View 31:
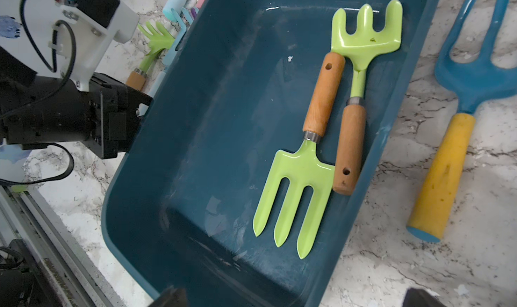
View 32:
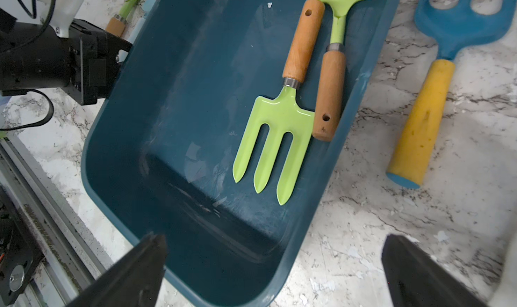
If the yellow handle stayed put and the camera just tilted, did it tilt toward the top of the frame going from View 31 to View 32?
no
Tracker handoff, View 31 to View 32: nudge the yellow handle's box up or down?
up
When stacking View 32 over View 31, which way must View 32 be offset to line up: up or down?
down
